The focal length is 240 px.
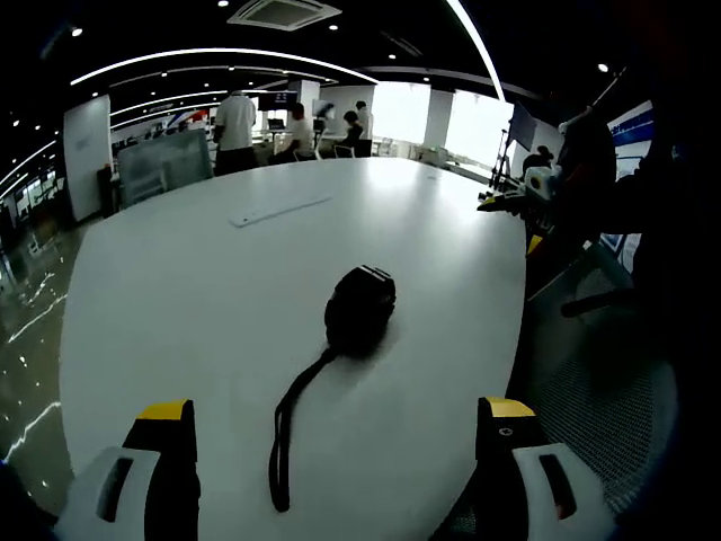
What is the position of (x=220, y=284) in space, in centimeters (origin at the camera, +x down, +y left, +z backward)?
(-0.4, 19.6, -33.3)

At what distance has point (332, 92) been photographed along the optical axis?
5322 millimetres

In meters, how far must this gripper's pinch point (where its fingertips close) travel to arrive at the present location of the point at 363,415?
0.115

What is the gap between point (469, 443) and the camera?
0.602 ft

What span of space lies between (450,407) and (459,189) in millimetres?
1180

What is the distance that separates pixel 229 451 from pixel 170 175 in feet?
3.709

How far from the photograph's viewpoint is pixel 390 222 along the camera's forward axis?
1.889ft

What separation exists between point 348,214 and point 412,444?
527 mm

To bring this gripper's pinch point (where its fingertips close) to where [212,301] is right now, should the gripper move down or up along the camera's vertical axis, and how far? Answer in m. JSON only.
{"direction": "up", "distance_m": 0.038}

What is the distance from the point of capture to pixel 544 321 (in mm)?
299

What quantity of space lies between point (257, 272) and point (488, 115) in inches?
221.08

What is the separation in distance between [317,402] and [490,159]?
5421mm

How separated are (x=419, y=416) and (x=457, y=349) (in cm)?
11.2

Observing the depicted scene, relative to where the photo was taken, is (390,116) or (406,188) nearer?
(406,188)

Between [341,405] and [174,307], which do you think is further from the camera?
[174,307]

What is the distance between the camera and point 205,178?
901mm

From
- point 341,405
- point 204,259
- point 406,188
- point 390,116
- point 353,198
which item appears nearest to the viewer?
point 341,405

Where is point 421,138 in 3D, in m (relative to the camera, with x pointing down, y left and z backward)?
(-3.519, -1.765, -4.659)

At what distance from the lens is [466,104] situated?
358.2 cm

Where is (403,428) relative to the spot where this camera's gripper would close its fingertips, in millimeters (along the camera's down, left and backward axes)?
(80, -52, -84)

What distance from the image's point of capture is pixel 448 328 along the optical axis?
31.0cm

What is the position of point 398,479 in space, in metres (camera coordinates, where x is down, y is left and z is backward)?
(0.171, -0.045, -0.158)

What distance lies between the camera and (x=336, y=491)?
0.147m

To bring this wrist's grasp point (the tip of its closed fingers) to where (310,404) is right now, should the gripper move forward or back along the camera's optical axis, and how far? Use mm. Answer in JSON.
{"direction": "forward", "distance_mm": 97}

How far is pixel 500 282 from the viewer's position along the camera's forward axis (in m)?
0.423

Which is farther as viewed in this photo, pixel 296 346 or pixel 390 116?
pixel 390 116

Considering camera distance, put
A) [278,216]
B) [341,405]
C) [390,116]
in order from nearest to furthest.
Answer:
[341,405], [278,216], [390,116]
